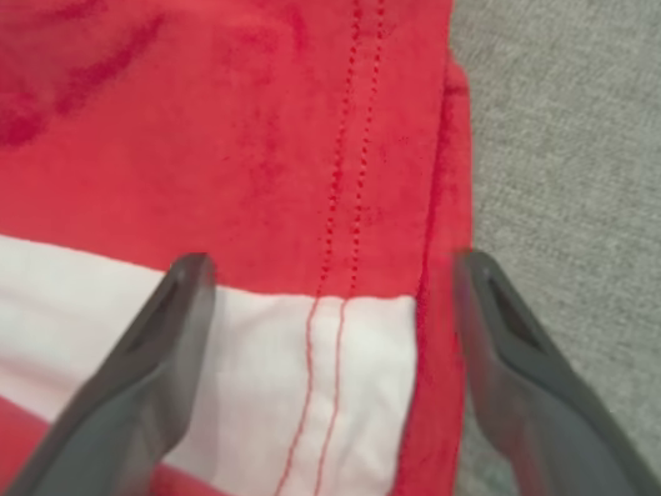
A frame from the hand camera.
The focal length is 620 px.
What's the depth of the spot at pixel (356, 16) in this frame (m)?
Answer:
0.113
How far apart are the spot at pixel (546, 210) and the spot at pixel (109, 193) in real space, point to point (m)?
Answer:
0.081
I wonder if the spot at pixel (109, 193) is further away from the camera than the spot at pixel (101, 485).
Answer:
Yes.
